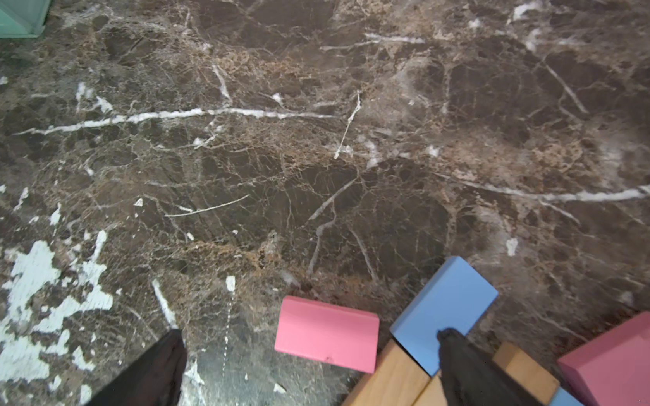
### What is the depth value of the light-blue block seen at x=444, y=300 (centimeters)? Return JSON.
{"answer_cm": 16.1}

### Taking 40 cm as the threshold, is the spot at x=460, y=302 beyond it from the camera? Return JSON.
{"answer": false}

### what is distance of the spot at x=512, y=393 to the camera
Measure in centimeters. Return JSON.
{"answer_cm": 6.9}

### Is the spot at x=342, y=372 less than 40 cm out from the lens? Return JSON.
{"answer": true}

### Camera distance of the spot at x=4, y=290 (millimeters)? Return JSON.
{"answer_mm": 185}

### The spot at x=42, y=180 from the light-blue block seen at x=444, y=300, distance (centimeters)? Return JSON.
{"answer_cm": 31.6}

